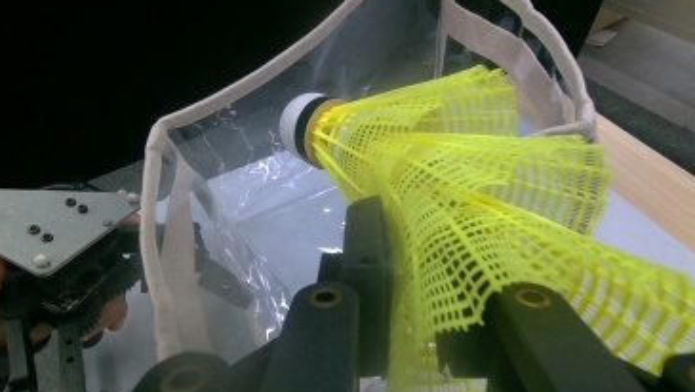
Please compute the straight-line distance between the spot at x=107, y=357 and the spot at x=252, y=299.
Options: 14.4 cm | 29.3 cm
14.4 cm

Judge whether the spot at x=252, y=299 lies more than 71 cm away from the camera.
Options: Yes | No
No

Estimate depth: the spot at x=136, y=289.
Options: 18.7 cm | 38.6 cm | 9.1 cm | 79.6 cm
38.6 cm

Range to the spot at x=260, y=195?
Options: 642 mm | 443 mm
443 mm

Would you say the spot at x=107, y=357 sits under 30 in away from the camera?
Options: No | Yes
Yes

